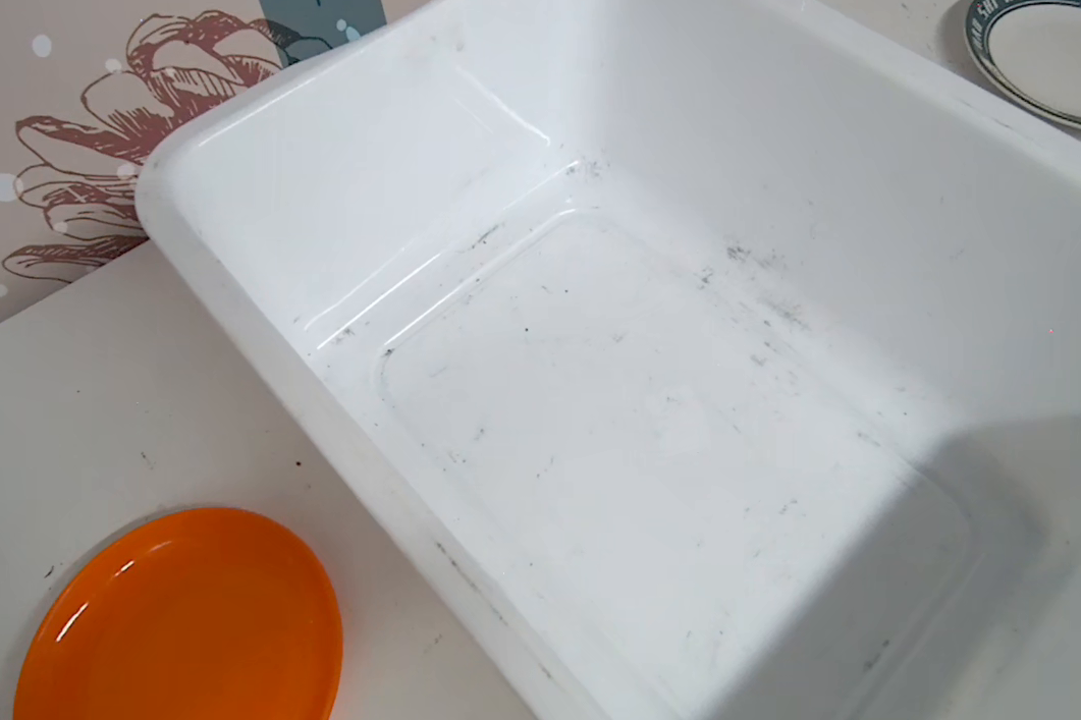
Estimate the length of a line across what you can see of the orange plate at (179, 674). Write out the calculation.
True size ~ 14.9 cm
Opposite edges: (20, 677), (337, 682)
Size in the image = sqrt((337 - 20)**2 + (682 - 677)**2) = 317 px
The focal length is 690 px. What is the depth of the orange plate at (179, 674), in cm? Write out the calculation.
Depth = focal length * true size / size in the image = 690 * 14.9 / 317 = 32.4 cm
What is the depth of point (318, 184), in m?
0.363
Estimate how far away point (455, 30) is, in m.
0.368
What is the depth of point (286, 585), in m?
0.348
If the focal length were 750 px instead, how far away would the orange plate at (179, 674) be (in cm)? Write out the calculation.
Depth = focal length * true size / size in the image = 750 * 14.9 / 317 = 35.3 cm
